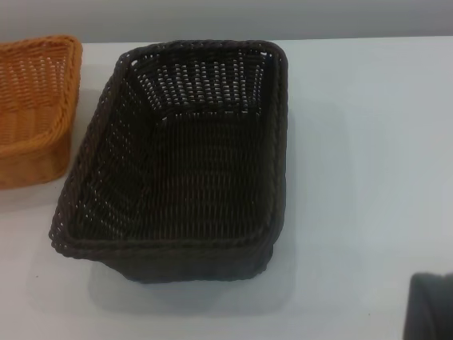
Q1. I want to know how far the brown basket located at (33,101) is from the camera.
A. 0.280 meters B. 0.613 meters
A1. B

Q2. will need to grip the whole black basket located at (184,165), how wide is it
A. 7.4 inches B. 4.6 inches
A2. A

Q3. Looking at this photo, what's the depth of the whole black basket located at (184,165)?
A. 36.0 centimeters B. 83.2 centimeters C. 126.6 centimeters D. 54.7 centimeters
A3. D

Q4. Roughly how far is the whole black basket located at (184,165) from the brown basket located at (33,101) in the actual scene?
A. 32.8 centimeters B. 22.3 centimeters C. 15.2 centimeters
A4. B

